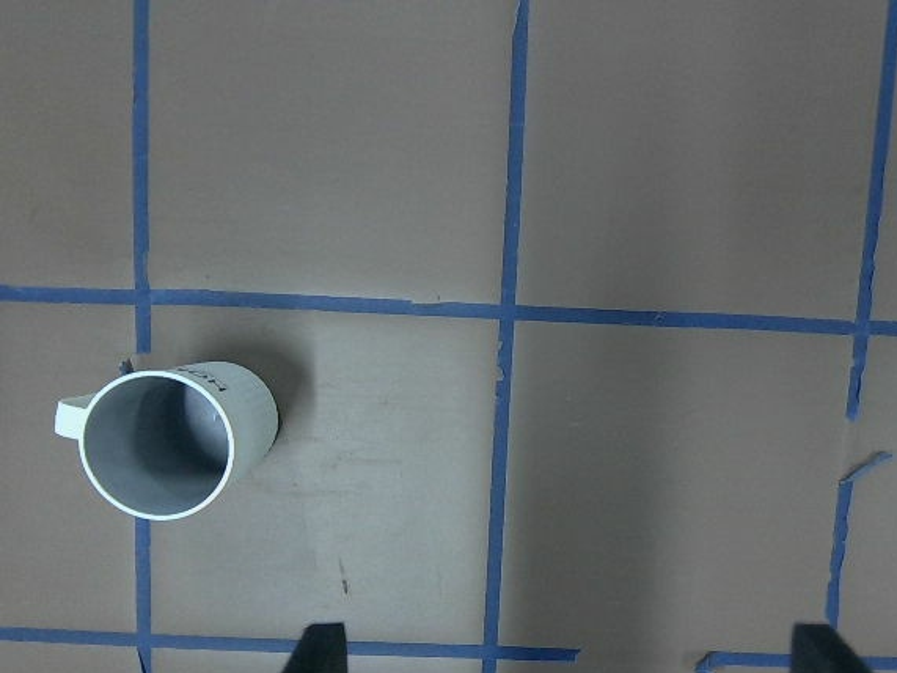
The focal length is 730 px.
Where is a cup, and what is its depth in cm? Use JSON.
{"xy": [165, 436], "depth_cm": 48.2}
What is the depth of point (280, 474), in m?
0.50
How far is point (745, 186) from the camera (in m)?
0.48
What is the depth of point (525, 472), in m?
0.50
